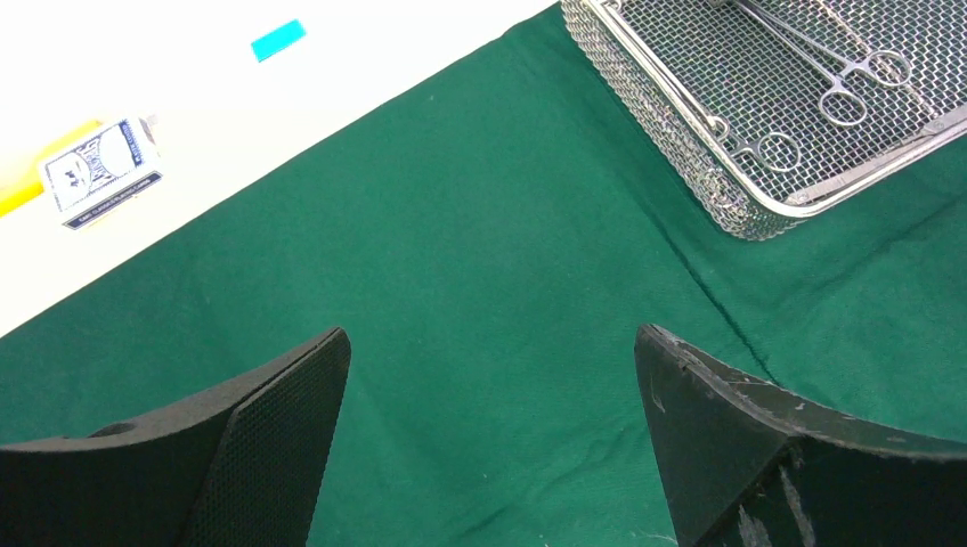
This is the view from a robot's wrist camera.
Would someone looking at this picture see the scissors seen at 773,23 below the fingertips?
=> no
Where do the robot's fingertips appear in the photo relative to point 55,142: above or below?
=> below
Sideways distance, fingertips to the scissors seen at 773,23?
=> right by 213 millimeters
